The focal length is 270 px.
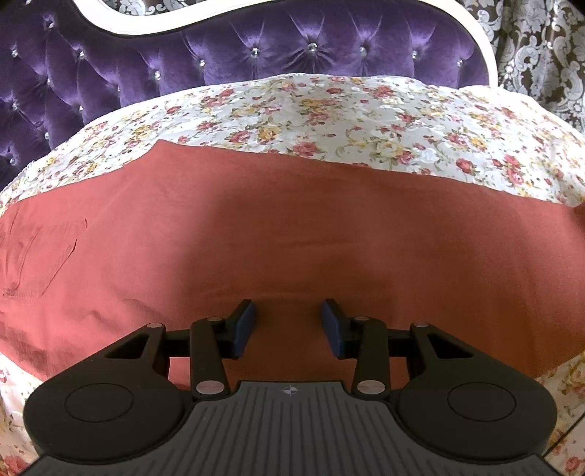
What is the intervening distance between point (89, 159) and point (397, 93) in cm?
48.7

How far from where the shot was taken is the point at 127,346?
77 mm

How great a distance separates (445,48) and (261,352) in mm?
565

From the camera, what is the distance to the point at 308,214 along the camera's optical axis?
0.661ft

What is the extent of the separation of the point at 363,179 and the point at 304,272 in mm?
99

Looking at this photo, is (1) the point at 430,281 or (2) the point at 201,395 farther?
(1) the point at 430,281

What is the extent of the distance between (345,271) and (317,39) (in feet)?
1.356

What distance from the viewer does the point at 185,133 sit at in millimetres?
306

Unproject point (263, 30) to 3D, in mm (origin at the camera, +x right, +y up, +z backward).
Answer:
(-46, 364, -360)

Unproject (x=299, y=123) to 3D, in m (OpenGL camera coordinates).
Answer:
(0.011, 0.141, -0.296)

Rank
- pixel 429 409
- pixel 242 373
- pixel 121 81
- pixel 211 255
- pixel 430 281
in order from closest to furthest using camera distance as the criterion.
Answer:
pixel 429 409 → pixel 242 373 → pixel 430 281 → pixel 211 255 → pixel 121 81

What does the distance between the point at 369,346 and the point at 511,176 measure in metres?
0.287

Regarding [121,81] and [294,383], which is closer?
[294,383]

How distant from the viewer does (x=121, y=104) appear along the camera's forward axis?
1.402 ft

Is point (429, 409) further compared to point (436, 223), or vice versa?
point (436, 223)

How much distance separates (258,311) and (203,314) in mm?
35

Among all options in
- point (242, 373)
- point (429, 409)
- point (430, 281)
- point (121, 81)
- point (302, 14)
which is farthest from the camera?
point (121, 81)

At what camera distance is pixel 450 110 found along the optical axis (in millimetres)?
320

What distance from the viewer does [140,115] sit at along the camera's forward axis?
1.255 feet

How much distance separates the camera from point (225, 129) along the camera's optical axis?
303mm

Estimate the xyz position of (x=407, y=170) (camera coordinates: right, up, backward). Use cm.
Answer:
(11.1, 7.0, -23.5)

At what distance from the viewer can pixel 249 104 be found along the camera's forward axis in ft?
1.129

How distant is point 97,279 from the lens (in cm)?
17.3
